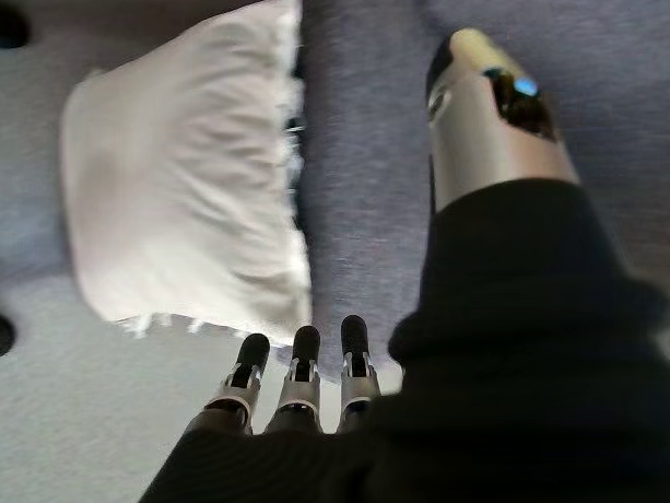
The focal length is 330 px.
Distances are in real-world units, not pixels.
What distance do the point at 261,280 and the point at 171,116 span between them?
7.67 inches

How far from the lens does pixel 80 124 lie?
433 millimetres

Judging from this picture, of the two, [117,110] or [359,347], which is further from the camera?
[117,110]

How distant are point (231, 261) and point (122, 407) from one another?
40.8 centimetres

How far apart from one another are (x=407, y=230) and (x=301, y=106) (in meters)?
0.21

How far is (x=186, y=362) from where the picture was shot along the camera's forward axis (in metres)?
0.63

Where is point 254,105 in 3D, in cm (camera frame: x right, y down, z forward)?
(-8.7, -15.6, 35.6)

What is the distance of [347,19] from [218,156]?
0.787 ft

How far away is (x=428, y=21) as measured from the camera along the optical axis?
55.8 cm

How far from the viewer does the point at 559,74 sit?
0.66 m

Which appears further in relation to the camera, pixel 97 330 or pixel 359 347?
pixel 97 330

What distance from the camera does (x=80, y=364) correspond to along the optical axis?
51.0 cm

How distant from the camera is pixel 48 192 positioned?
0.50 metres

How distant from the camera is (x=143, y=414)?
57.0 centimetres

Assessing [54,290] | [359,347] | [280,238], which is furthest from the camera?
[54,290]

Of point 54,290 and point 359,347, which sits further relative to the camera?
point 54,290

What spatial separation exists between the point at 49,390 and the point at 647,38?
3.665ft

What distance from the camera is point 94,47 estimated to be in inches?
21.79

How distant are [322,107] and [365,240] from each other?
0.558 feet

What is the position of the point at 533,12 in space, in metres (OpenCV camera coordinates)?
(0.323, -0.389, 0.558)

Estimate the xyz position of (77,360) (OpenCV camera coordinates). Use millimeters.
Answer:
(-401, 169, 507)

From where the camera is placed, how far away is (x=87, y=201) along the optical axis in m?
0.41

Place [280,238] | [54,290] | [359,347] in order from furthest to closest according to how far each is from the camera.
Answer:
[54,290] → [280,238] → [359,347]
